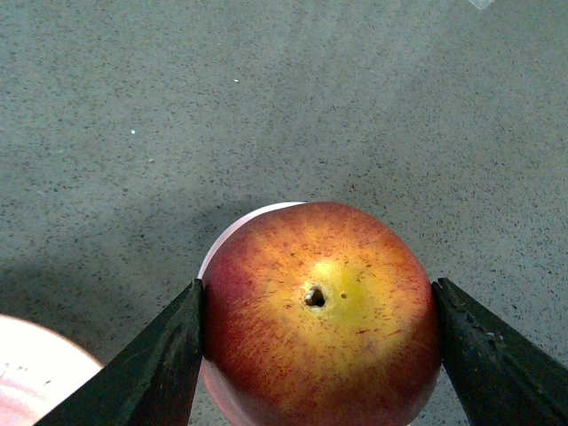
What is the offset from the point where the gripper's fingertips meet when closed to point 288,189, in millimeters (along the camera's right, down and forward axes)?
(-5, -42, 159)

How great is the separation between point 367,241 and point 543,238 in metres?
0.28

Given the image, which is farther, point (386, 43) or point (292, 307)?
point (386, 43)

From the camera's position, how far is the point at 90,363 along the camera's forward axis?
0.16 meters

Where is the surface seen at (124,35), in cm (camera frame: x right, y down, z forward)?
(-13.4, -15.4, 29.6)

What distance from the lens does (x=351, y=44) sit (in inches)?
14.17

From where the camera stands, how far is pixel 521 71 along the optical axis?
1.341 ft

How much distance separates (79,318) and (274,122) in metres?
0.19

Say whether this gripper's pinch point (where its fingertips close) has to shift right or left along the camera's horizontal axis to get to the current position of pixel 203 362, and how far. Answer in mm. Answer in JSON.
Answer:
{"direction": "left", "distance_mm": 28}

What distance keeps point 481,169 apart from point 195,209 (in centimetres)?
25.2

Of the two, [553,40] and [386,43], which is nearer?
[386,43]

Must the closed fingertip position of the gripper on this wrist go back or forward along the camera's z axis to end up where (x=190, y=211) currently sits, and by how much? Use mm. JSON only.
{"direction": "forward", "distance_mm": 134}

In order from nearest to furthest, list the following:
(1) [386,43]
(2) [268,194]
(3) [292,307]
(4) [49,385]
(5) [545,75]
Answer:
(3) [292,307] → (4) [49,385] → (2) [268,194] → (1) [386,43] → (5) [545,75]

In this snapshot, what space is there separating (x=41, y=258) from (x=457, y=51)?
44.5cm

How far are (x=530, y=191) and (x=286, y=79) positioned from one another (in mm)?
242

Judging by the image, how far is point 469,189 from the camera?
30.2 centimetres

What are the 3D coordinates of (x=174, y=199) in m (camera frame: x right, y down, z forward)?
(-0.073, -0.013, 0.237)

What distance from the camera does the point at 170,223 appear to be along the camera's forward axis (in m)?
0.23

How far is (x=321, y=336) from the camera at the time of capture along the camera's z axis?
0.273 ft

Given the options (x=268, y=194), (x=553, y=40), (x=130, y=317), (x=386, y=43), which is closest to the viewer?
(x=130, y=317)

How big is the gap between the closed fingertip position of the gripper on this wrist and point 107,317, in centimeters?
14.5

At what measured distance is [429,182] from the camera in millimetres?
295

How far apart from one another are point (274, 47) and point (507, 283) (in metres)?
0.28

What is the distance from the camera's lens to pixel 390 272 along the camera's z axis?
0.304ft

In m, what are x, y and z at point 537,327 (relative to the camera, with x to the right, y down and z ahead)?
(0.183, 0.078, 0.253)

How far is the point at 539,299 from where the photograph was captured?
26.4 cm

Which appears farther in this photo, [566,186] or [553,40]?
[553,40]
